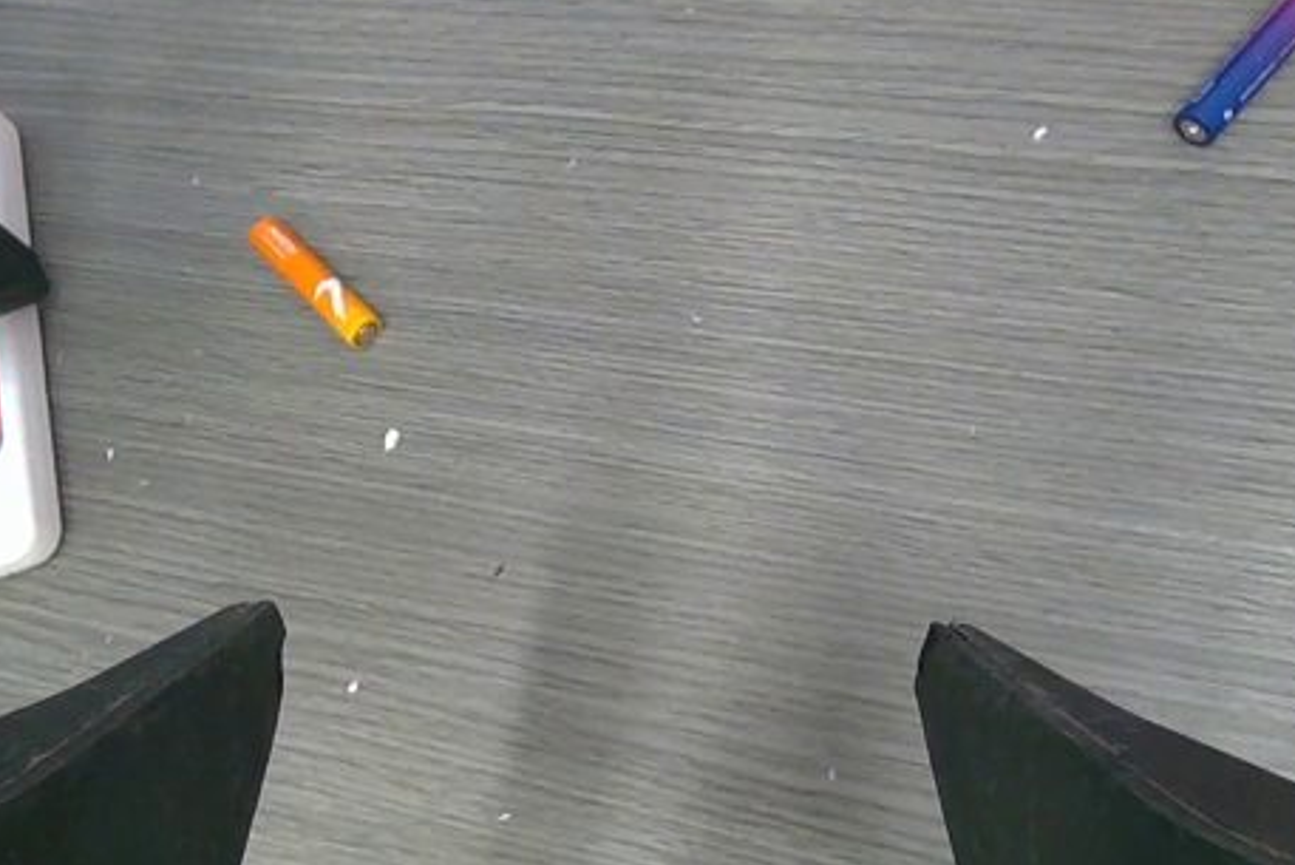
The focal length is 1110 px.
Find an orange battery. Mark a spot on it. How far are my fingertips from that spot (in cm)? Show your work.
Where the fingertips would meet: at (595, 641), depth: about 14.9 cm
Orange battery: at (276, 239), depth: about 28.5 cm
Ahead = object depth - fingertip depth = 28.5 - 14.9 = 13.6 cm
Right of the fingertips: about -8.5 cm
Down from the fingertips: about -8.7 cm
Straight-line distance = sqrt(ahead^2 + right^2 + down^2) = sqrt(13.6^2 + (-8.5)^2 + (-8.7)^2) = 18.2 cm
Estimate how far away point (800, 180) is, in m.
0.269
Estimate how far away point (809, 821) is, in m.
0.246
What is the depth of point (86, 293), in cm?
30.4
